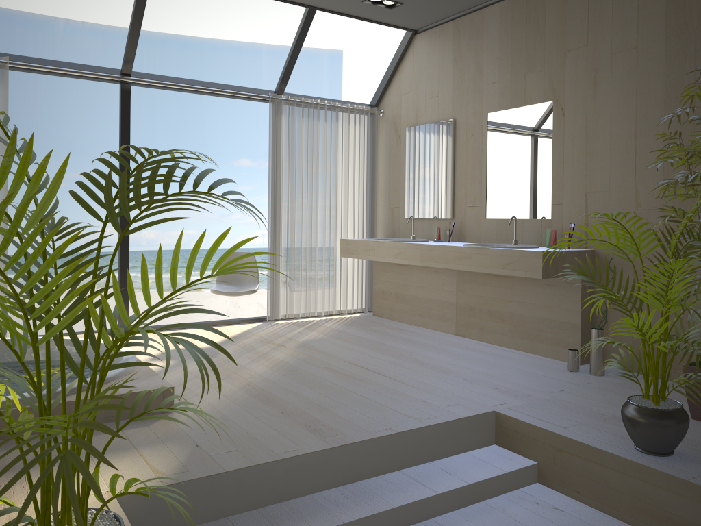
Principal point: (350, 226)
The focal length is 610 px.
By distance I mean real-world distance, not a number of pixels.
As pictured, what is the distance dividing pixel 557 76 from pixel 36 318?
13.0ft

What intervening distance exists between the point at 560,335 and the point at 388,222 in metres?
2.32

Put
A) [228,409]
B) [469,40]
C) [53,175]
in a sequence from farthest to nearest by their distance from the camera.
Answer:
[53,175], [469,40], [228,409]

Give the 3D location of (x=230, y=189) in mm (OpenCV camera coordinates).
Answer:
(-3097, -960, 15620)

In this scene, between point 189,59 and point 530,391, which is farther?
point 189,59

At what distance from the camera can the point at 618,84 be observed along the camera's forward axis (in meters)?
3.99

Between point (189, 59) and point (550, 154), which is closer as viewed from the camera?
point (550, 154)

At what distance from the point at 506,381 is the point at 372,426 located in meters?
1.18

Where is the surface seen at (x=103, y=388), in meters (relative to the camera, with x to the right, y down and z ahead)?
(-1.20, 0.78, 2.94)

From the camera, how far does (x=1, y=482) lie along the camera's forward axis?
7.13 ft

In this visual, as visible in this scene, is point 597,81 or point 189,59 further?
point 189,59

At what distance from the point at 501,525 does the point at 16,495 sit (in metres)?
1.81

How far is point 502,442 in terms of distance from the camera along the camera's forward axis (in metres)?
3.03

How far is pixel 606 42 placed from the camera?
406 centimetres

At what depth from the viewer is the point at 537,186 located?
4.54 m

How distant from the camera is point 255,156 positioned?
51.8 ft

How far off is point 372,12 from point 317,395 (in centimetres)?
341

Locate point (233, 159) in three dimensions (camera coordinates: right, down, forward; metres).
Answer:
(-3.01, -1.72, 15.64)

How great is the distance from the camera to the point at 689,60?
360cm

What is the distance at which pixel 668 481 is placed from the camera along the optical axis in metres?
2.32

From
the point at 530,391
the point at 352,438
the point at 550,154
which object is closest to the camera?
the point at 352,438

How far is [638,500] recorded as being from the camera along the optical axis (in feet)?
7.95

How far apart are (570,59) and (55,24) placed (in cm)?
1320
